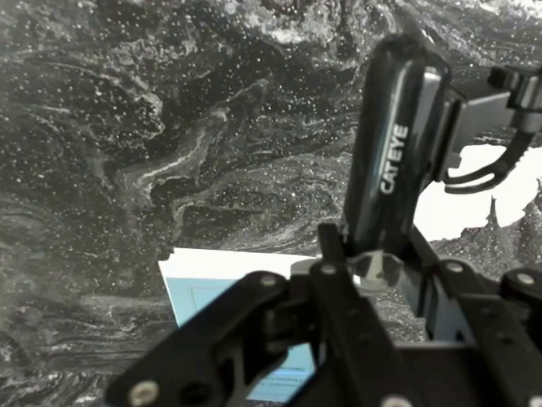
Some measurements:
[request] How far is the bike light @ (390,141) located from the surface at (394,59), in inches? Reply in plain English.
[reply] The direct distance between the bike light @ (390,141) and the surface at (394,59) works out to 0.9 in.
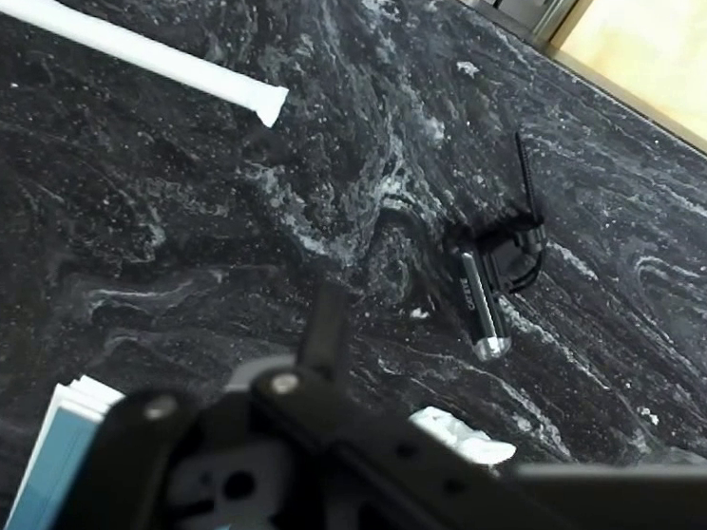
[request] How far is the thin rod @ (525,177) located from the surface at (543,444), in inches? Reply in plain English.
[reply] The direct distance between the thin rod @ (525,177) and the surface at (543,444) works out to 8.3 in.
